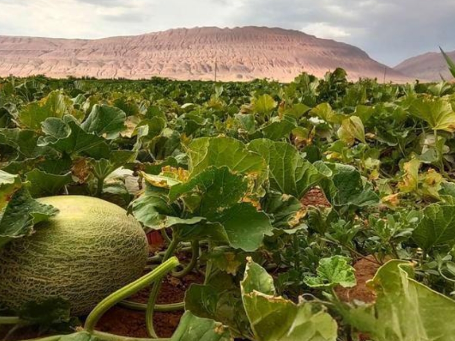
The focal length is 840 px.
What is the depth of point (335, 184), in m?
1.320
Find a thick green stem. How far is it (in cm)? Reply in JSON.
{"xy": [157, 289], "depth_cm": 115.9}
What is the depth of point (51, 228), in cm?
121.8
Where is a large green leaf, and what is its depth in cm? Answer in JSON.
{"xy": [204, 207], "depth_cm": 106.8}
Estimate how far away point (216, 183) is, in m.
1.043
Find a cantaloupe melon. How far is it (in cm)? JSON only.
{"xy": [70, 256], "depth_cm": 121.4}
